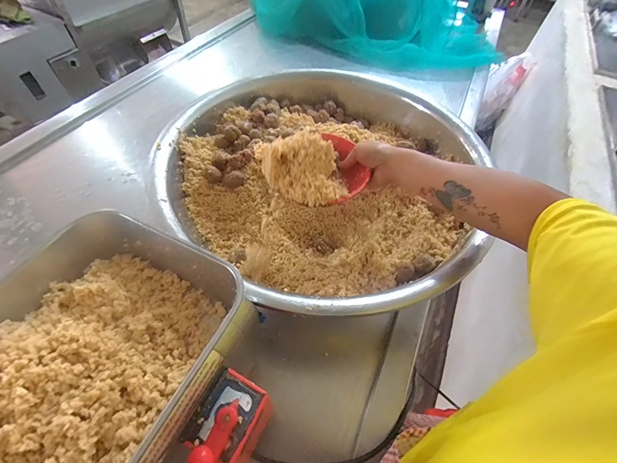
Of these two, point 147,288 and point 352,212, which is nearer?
point 147,288

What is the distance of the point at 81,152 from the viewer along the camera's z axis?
815 millimetres

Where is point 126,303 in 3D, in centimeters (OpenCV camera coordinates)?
(-18.0, 7.1, 30.4)

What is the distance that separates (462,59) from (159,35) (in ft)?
6.571

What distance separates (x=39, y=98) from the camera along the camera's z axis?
161.5 centimetres

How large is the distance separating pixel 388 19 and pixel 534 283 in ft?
4.576

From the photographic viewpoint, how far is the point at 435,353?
52.27 inches

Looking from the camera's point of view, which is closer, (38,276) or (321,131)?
(38,276)

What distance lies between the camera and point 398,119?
75.4cm

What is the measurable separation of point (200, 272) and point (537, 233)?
1.202ft

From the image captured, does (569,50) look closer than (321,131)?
No

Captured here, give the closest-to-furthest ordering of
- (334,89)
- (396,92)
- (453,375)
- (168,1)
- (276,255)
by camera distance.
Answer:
(276,255) < (396,92) < (334,89) < (453,375) < (168,1)

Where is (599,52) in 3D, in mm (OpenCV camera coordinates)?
(1527, -941, 1612)

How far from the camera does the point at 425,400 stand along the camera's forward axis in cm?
120.4

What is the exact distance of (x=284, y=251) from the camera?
23.41 inches

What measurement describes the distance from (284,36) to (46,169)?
0.968 m

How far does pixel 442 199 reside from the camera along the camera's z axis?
0.426 metres

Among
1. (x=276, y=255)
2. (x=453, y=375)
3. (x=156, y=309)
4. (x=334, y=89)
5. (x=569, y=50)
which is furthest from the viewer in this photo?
(x=569, y=50)

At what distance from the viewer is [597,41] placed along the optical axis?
160.4 centimetres

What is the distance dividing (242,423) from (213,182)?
1.400 feet

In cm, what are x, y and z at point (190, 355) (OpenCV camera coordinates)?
(-11.4, 12.0, 29.6)

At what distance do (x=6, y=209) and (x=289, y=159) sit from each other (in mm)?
668

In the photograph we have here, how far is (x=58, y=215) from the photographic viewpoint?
0.675 metres
